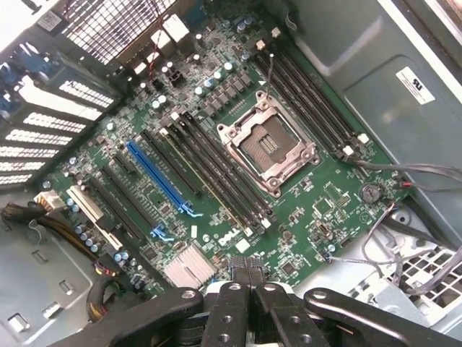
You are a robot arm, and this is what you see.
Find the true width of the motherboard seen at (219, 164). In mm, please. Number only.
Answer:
307
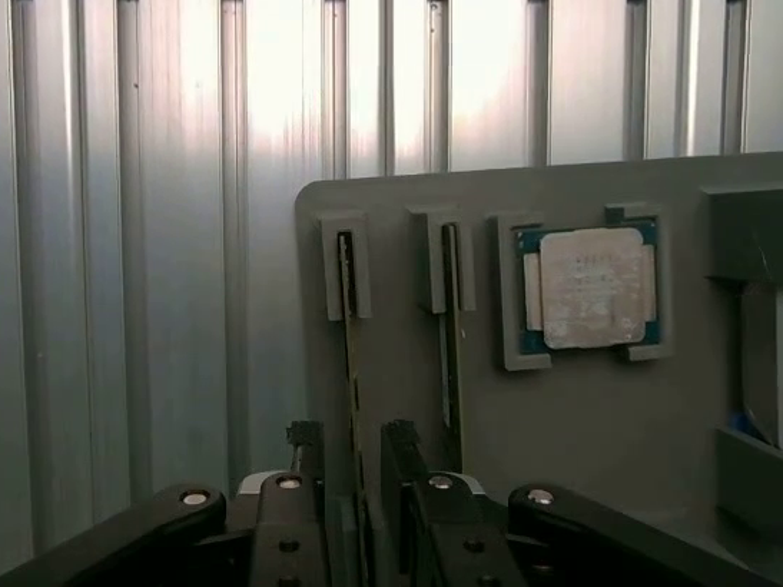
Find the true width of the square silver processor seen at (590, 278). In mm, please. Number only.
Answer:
48
